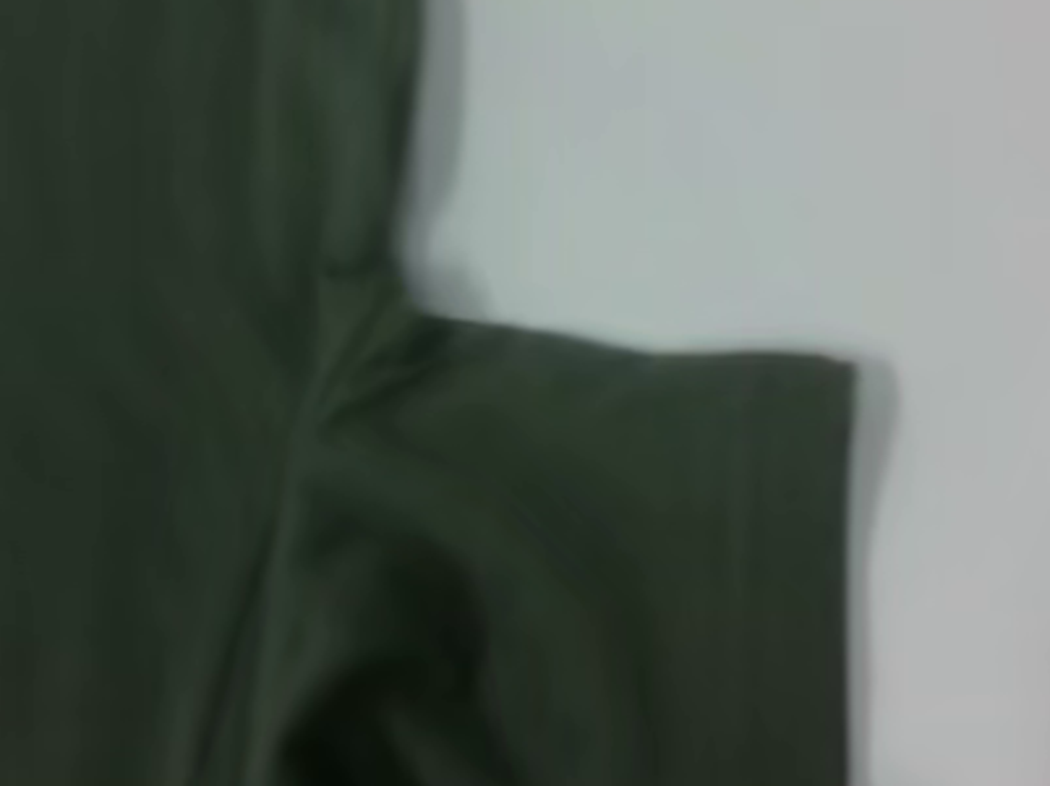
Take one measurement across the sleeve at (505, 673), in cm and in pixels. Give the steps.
Real size: about 10.5 cm
Edges: (272, 669), (841, 681)
Apparent size = sqrt((841 - 272)^2 + (681 - 669)^2) = 569 px
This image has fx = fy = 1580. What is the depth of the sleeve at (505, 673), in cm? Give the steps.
Depth = focal length * real size / apparent size = 1580 * 10.5 / 569 = 29.2 cm
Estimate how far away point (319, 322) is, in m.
0.33
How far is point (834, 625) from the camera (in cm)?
27.1
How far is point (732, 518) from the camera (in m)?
0.28
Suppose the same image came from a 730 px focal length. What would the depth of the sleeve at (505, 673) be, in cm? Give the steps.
Depth = focal length * real size / apparent size = 730 * 10.5 / 569 = 13.5 cm
